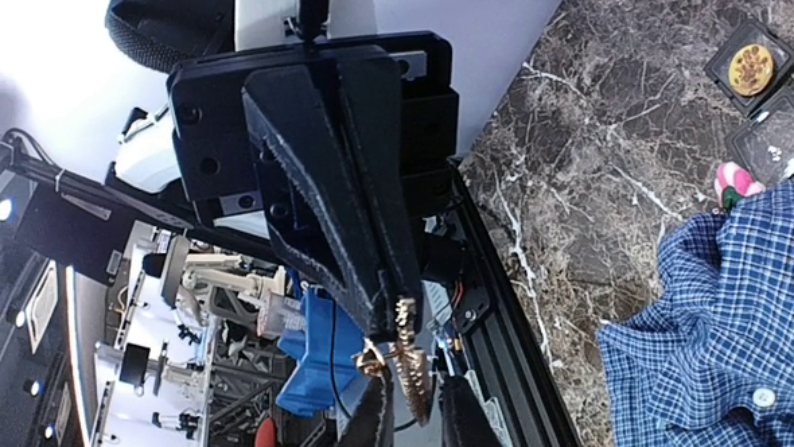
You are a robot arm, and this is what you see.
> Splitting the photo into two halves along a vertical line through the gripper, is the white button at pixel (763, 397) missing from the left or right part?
left
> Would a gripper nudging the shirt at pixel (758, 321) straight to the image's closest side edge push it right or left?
right
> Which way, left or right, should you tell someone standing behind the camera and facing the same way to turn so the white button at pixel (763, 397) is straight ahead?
right
